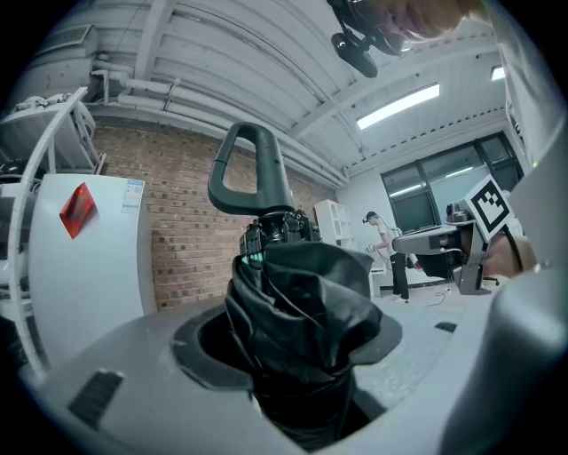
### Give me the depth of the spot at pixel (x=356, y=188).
287.3 cm

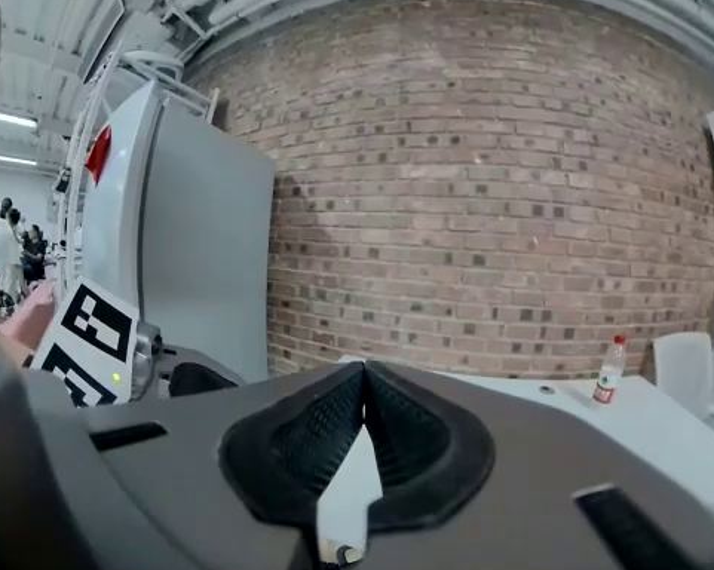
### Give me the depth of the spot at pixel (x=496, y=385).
66.8 cm

